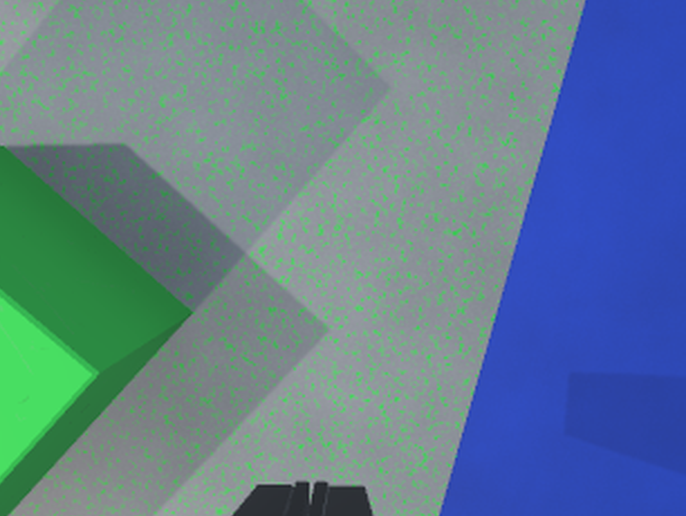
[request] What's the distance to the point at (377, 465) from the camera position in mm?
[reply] 199 millimetres
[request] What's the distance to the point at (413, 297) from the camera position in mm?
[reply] 193 millimetres
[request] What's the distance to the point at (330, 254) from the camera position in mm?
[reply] 194 millimetres
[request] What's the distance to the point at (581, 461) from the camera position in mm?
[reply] 194 millimetres
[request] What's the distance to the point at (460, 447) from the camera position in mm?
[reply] 197 millimetres
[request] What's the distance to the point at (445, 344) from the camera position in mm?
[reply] 194 millimetres
